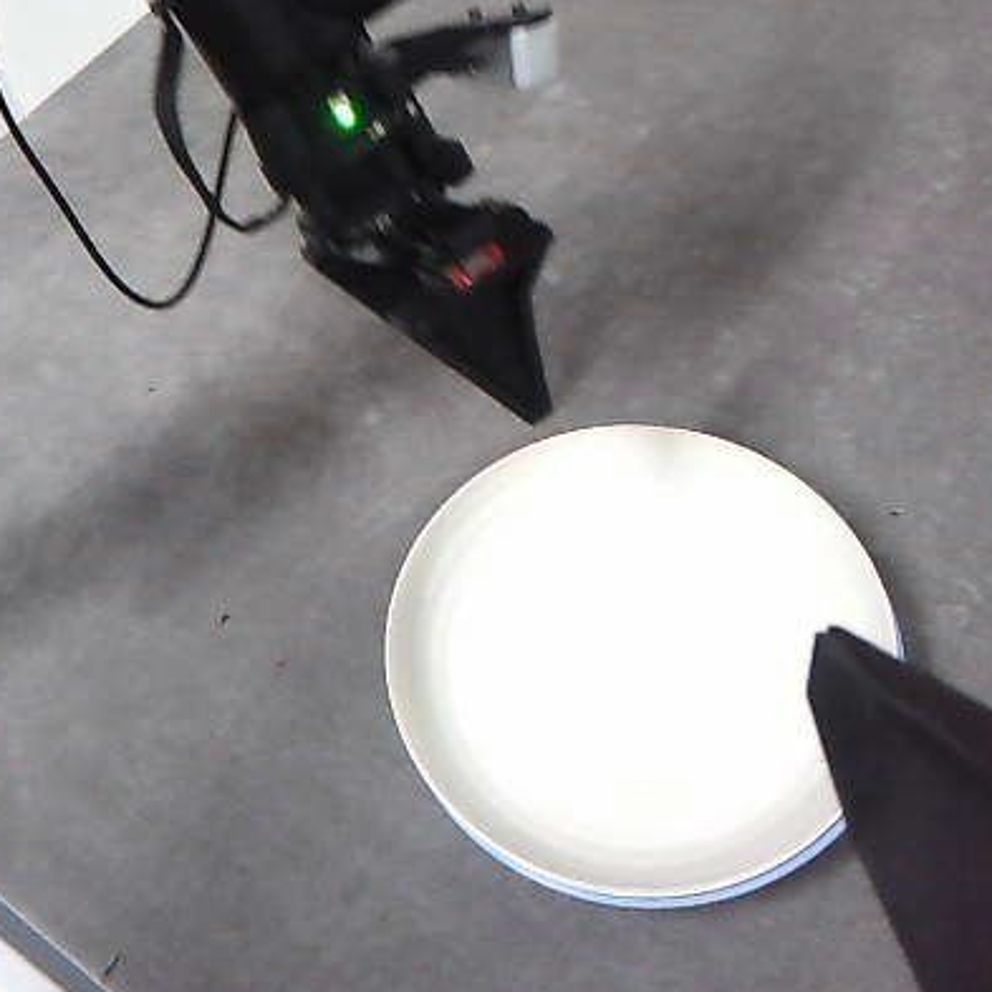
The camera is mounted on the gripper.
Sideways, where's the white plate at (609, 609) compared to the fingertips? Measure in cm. Right: 9.5 cm
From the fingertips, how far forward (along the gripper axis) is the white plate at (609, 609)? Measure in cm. 32.4 cm
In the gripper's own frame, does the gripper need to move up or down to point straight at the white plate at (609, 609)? Down
